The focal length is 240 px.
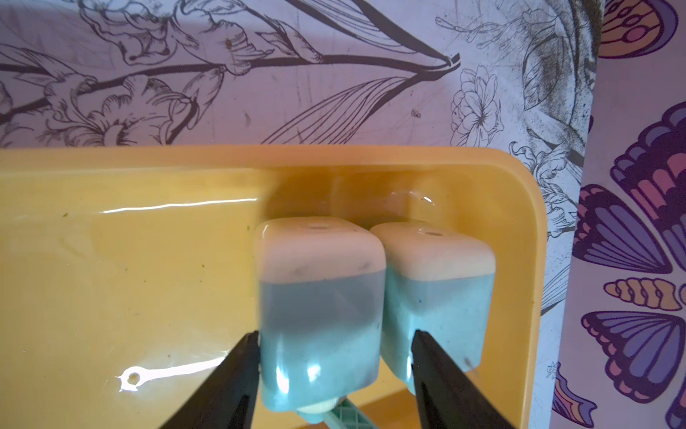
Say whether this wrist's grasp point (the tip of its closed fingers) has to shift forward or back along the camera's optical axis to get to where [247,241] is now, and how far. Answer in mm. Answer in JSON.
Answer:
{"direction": "forward", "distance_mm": 66}

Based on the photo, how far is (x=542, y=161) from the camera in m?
0.23

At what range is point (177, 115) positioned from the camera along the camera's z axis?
5.59 inches

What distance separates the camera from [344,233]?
0.10 metres

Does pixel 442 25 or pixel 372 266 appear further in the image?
pixel 442 25

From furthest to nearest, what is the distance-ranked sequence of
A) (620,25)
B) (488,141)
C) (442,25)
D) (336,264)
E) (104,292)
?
1. (620,25)
2. (488,141)
3. (442,25)
4. (104,292)
5. (336,264)

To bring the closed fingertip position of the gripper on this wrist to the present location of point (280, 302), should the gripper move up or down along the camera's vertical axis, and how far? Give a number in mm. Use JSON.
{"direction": "up", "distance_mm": 19}

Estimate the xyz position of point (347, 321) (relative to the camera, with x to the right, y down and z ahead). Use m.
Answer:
(0.004, 0.042, 0.098)

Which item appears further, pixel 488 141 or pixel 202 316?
pixel 488 141

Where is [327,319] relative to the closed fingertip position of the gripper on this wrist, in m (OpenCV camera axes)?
(-0.005, -0.010, 0.000)

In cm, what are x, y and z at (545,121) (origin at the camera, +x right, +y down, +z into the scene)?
(19.3, -7.7, 22.3)

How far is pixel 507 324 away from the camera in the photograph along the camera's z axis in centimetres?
16.1

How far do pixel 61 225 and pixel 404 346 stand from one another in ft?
0.63

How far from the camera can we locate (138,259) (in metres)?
0.14

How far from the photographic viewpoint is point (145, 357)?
0.15 metres

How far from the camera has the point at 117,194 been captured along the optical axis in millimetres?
137

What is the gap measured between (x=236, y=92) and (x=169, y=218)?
0.272 ft

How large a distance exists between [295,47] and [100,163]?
12.4cm

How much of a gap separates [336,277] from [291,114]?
0.11 metres

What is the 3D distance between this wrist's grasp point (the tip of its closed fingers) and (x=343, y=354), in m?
0.006

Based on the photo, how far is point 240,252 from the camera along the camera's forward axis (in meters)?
0.16

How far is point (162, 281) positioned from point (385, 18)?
0.22 metres

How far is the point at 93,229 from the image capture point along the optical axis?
0.449ft

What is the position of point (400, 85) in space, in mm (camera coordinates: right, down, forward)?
(47, -86, 178)

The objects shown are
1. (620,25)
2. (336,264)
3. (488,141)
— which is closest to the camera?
(336,264)

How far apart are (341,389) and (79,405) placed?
172 mm

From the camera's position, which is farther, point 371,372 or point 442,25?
point 442,25
